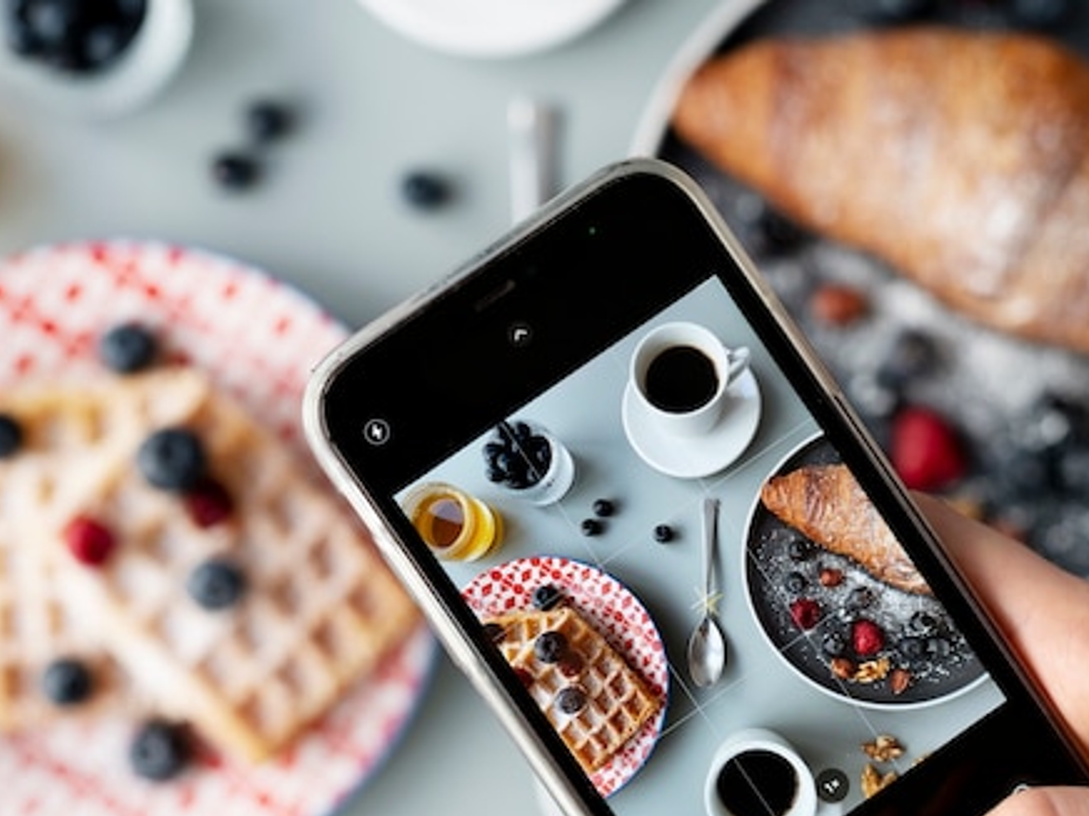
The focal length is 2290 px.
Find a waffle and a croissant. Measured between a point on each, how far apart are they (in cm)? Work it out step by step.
Waffle: pixel (275, 555), depth ≈ 60.7 cm
Croissant: pixel (1007, 193), depth ≈ 59.5 cm
Difference in the image plane ≈ 21.4 cm
Depth difference = 60.7 - 59.5 = 1.2 cm
Straight-line distance = √(difference in the image plane² + depth difference²) = √(21.4² + 1.2²) = 21.4 cm
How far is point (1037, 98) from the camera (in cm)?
59.2
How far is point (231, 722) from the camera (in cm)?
59.5
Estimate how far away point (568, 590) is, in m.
0.473
